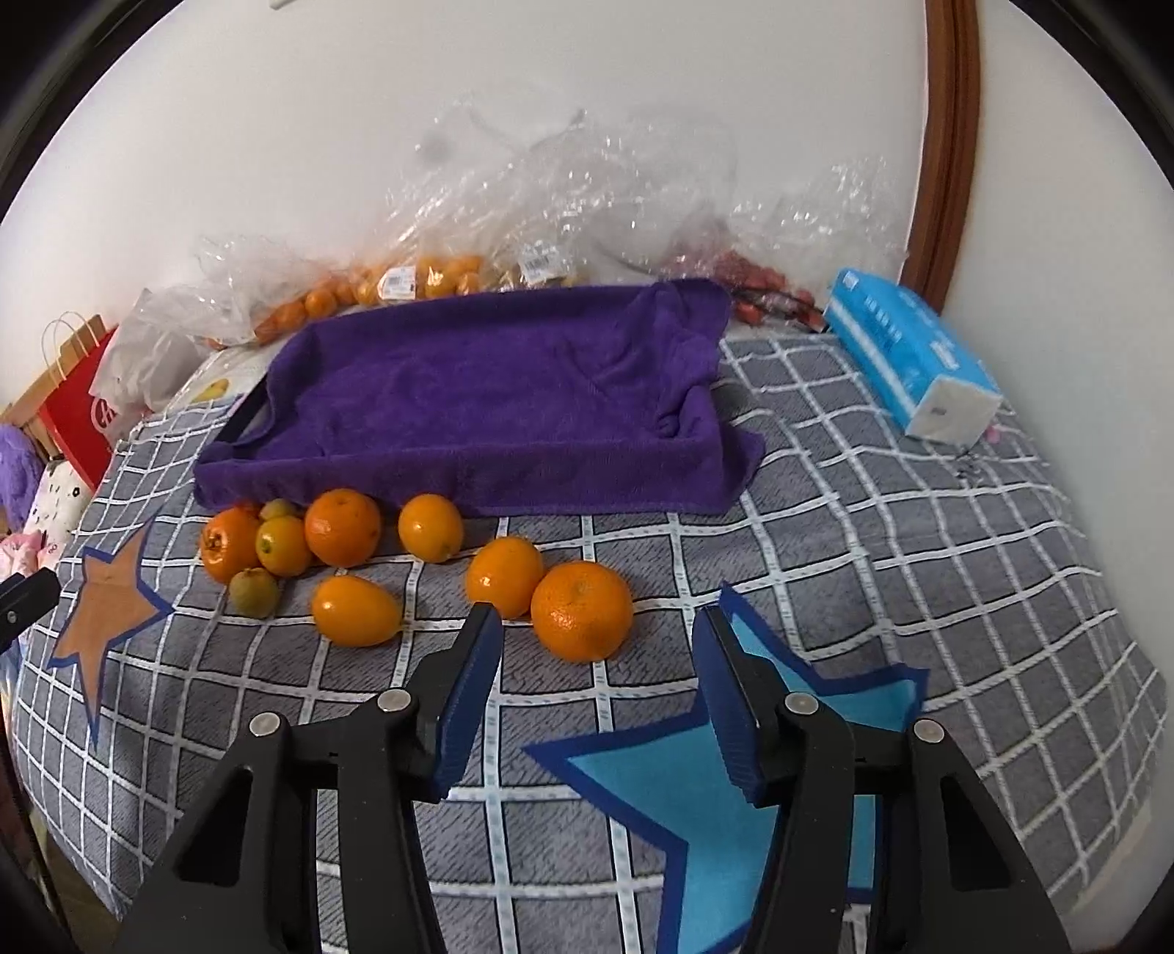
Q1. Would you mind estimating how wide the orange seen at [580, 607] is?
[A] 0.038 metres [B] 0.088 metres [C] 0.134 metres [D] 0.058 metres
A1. [A]

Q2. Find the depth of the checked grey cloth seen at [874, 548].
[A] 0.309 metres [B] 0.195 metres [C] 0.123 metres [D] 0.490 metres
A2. [B]

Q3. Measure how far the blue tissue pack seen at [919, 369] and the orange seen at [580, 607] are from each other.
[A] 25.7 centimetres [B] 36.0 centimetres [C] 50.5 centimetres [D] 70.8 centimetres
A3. [A]

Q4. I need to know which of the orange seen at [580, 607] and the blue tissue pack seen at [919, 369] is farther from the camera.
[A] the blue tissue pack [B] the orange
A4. [A]

